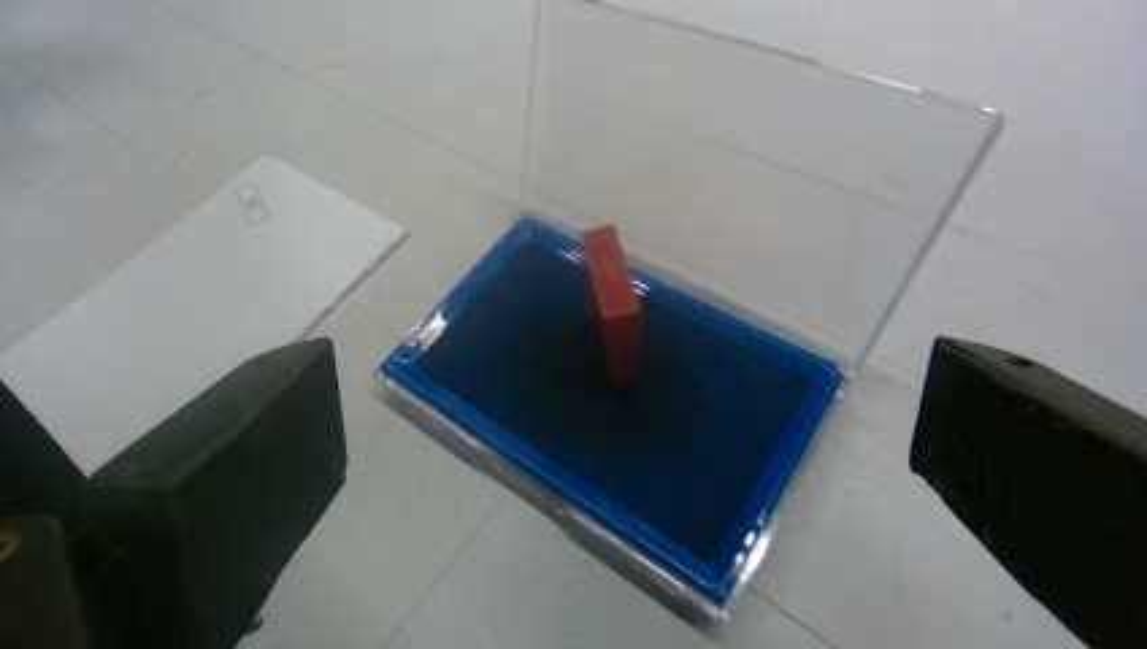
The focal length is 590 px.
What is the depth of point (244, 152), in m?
0.30
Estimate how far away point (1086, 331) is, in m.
0.20
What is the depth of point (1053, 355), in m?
0.20
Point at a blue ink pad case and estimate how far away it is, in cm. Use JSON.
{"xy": [610, 417], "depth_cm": 18.5}
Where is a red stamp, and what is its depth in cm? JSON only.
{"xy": [615, 306], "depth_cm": 15.8}
